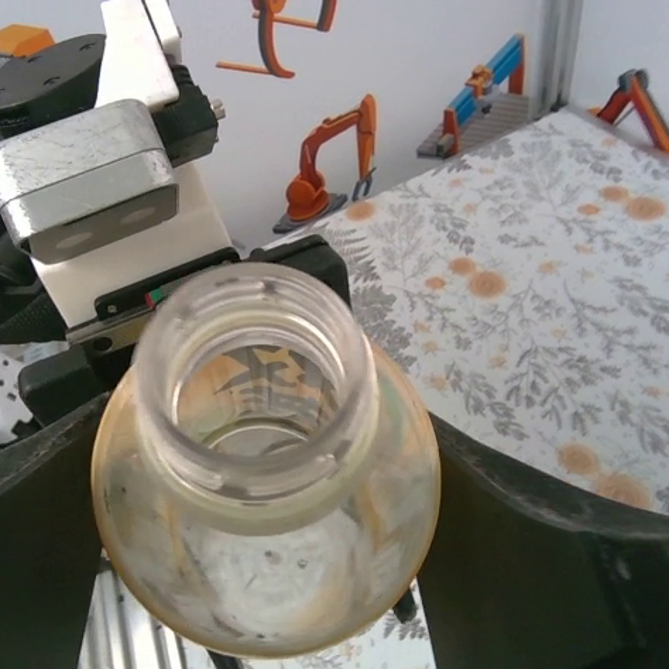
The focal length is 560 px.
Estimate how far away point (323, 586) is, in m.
0.099
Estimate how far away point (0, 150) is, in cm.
12.8
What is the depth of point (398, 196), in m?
0.764
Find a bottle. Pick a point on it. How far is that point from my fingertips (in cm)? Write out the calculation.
Where the fingertips would meet: at (254, 408), depth ≈ 14.9 cm
Bottle: at (266, 465), depth ≈ 8.6 cm
Ahead = object depth - fingertip depth = 8.6 - 14.9 = -6.3 cm
Right of the fingertips ≈ 0.3 cm
Down from the fingertips ≈ 0.1 cm
Straight-line distance = √(ahead² + right² + down²) = √((-6.3)² + 0.3² + 0.1²) = 6.3 cm
